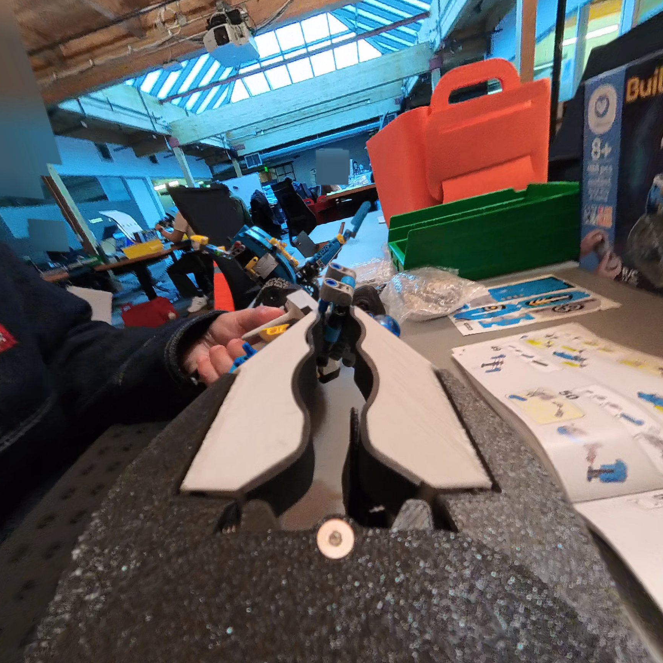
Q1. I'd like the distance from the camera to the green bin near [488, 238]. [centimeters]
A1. ~45.8 centimeters

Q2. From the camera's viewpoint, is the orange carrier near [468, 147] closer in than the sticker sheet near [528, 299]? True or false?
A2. False

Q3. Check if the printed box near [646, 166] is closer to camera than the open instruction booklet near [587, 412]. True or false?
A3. False

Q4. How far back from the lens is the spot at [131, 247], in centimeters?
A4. ~311.9 centimeters

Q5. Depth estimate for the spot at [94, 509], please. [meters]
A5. ~0.217 meters

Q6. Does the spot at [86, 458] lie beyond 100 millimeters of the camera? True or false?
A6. True

